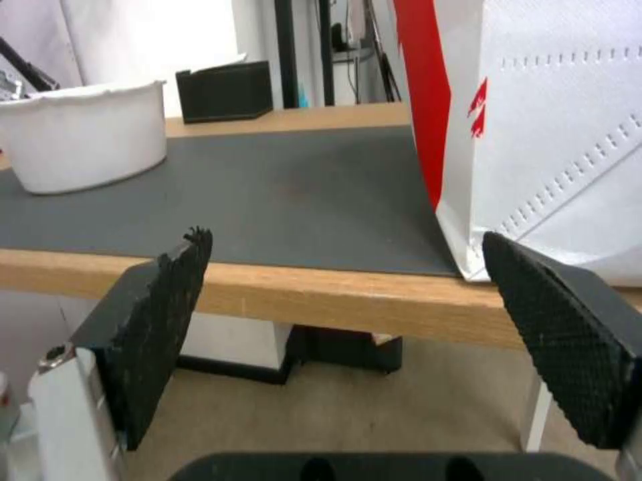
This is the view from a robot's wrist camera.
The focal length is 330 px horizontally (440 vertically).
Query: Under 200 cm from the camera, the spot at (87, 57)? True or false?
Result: true
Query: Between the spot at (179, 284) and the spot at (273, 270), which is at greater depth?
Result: the spot at (273, 270)
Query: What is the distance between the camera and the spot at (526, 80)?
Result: 18.0 cm
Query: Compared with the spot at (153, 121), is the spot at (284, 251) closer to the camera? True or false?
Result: true
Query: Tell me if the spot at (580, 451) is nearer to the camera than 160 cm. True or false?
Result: true
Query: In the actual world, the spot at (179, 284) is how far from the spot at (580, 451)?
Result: 118.4 cm
